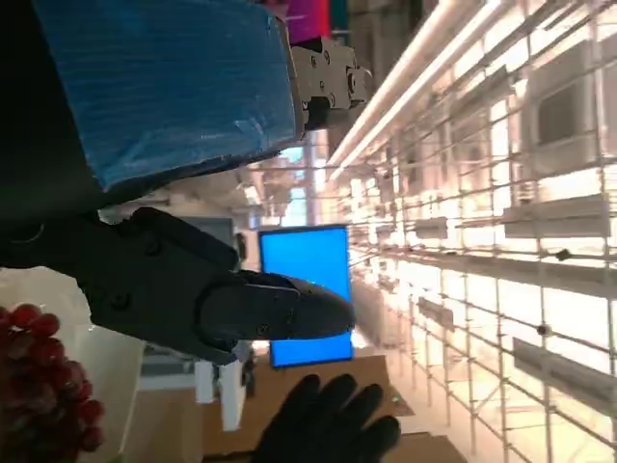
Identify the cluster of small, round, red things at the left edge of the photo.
It is a bunch of red grapes.
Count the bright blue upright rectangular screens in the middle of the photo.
There is one bright blue upright rectangle.
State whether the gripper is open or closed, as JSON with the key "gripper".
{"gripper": "open"}
Is point column 112, row 424 more remote from the camera than the grapes at column 39, row 387? Yes or no?
yes
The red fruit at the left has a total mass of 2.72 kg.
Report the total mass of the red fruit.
2.72 kg
